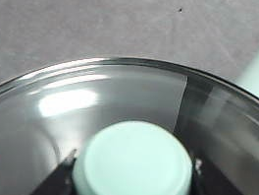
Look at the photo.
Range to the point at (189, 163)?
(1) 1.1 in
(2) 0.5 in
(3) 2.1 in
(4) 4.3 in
(4)
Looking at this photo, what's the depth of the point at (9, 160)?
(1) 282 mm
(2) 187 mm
(2)
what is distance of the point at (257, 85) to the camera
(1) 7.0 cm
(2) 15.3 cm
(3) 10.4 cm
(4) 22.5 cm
(4)
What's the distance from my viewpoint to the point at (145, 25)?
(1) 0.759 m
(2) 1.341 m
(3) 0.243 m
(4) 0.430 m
(4)
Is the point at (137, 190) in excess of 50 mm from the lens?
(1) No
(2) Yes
(2)
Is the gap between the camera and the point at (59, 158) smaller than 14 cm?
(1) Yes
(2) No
(2)
